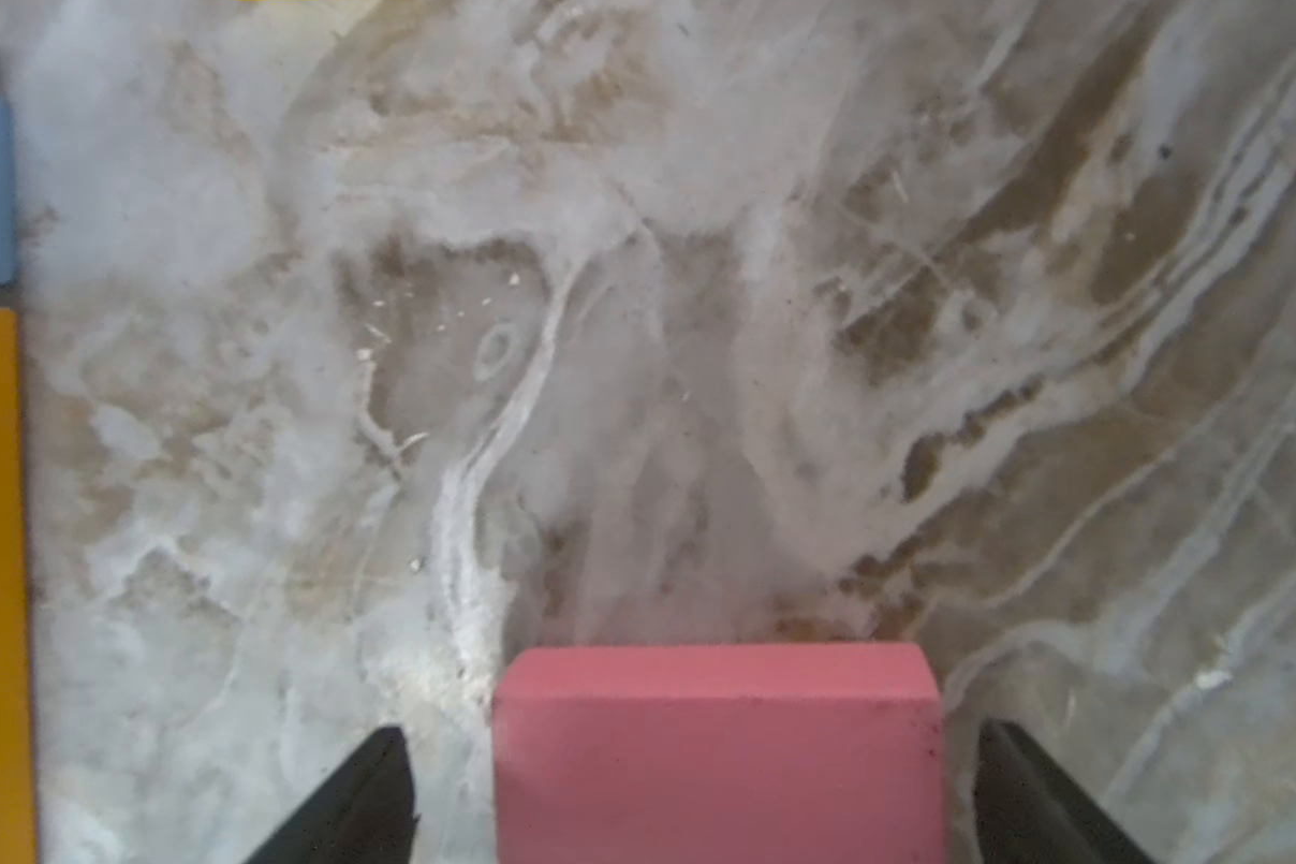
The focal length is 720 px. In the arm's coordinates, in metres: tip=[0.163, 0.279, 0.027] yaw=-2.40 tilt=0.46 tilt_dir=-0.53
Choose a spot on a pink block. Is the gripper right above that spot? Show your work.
Pink block: pixel (719, 785)
Spot straight below the gripper: (703, 765)
Offset right in the image ≈ 0.001 m
Offset up in the image ≈ -0.001 m
Image right, in the arm's axes = (cos(yaw), sin(yaw)) = (cos(-2.40), sin(-2.40)) = (-0.737, -0.675)
Image up, in the arm's axes = (-sin(yaw), cos(yaw)) = (0.675, -0.737)
Move = offset right × image right + offset up × image up = 0.001 × (-0.737, -0.675) + (-0.001) × (0.675, -0.737) = (-0.001, 0.000) m
Goal = tip + move = (0.163, 0.279) + (-0.001, 0.000) = (0.162, 0.279) m
Length of the move = √((-0.001)² + 0.000²) = 0.001 m
Lined up (within 0.02 m)? 0.001 < 0.02, so yes
